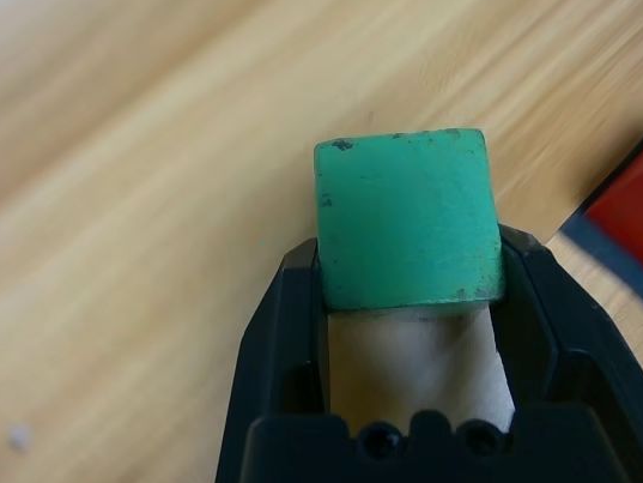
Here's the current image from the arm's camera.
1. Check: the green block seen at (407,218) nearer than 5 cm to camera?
no
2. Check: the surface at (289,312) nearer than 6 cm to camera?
no
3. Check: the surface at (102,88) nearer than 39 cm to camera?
yes
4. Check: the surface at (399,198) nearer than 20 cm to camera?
yes
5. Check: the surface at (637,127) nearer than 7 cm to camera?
no
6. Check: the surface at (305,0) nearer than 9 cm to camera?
no
